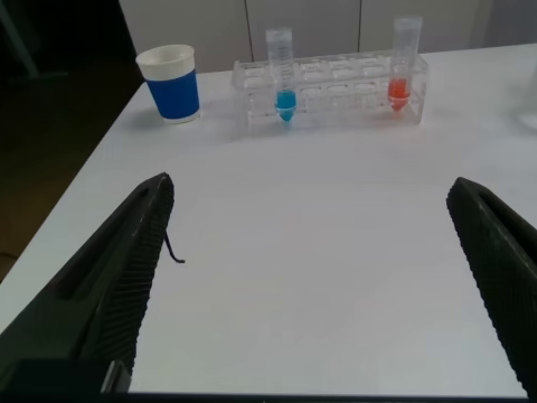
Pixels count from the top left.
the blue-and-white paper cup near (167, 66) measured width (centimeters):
6
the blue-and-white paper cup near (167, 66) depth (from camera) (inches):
18
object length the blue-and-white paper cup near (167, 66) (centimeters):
11
